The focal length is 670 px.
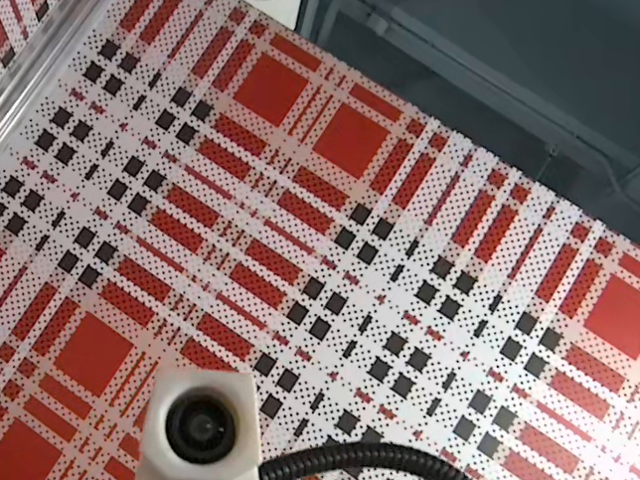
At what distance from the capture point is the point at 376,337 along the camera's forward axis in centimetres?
79.1

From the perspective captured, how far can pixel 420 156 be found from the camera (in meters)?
0.865

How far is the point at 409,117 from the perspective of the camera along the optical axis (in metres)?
0.877

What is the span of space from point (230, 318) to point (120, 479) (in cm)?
21.2

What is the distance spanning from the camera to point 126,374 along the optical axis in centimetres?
72.9

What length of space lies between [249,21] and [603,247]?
19.16 inches

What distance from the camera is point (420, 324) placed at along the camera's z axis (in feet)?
2.638

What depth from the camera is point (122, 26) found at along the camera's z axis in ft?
2.805

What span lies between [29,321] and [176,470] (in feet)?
2.029

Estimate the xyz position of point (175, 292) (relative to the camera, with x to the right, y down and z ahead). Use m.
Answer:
(-0.171, 0.059, 0.766)

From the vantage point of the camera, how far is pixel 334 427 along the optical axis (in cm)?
75.2

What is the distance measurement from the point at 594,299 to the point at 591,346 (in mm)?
51

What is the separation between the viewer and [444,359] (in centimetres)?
79.7

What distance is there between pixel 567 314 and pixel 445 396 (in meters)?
0.166

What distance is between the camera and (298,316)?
2.568 ft

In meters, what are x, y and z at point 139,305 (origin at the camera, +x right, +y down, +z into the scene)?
(-0.211, 0.072, 0.754)

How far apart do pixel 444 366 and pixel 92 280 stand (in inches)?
16.24

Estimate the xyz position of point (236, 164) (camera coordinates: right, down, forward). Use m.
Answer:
(-0.107, -0.081, 0.824)
